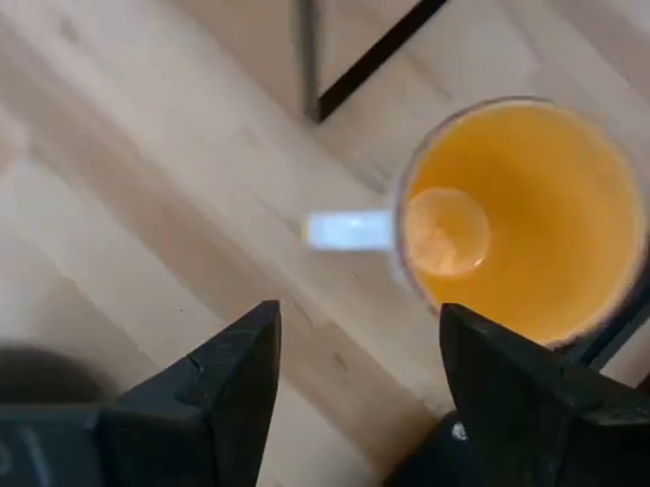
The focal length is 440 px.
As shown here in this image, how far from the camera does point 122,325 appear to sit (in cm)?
21.6

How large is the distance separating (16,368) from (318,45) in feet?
0.72

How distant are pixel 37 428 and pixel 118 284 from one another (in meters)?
0.20

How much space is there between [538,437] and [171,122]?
20.6 centimetres

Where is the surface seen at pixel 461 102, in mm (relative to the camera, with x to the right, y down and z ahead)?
(67, -70, 218)

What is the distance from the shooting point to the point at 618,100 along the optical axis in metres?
0.22

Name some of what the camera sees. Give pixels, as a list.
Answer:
- orange mug (519, 222)

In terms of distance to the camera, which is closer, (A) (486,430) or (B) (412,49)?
(A) (486,430)

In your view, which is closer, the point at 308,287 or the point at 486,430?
the point at 486,430

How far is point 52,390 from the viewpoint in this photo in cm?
21.4

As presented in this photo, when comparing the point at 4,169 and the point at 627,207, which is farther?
the point at 4,169

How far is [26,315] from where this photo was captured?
0.707 feet

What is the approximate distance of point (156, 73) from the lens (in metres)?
0.22

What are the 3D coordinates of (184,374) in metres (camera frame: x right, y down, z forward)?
(-0.022, 0.021, 0.068)

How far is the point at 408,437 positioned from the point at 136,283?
6.12 inches

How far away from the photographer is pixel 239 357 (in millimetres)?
73

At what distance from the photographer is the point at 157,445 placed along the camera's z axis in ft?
0.14

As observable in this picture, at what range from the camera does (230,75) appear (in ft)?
0.71
